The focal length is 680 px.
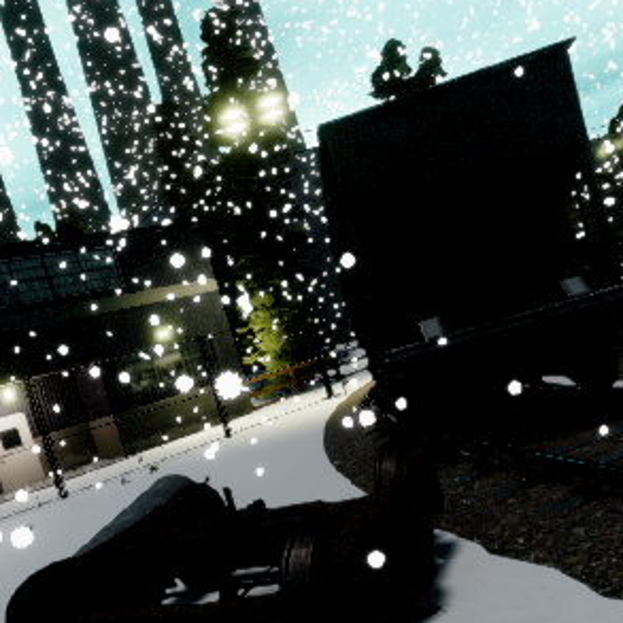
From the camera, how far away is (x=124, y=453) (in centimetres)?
2264

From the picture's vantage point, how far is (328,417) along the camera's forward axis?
58.2 feet

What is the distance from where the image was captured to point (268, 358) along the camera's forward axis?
2785 cm

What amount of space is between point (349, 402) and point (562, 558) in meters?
14.7

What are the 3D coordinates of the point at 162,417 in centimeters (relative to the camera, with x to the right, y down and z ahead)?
(-546, 395, 2400)

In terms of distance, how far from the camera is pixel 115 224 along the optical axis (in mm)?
7964

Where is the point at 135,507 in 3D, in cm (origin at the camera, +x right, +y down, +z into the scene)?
(-242, 268, 877)

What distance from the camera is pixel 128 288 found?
24396 millimetres

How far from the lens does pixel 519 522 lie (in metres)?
5.57

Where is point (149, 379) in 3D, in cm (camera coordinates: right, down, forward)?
(-593, 258, 2420)

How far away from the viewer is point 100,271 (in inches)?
944

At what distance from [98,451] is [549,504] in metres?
21.1

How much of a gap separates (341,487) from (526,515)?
12.0 ft

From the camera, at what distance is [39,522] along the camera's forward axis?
1330 centimetres

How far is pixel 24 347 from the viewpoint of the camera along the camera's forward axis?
21.2 metres

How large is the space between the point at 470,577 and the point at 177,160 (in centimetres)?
3794
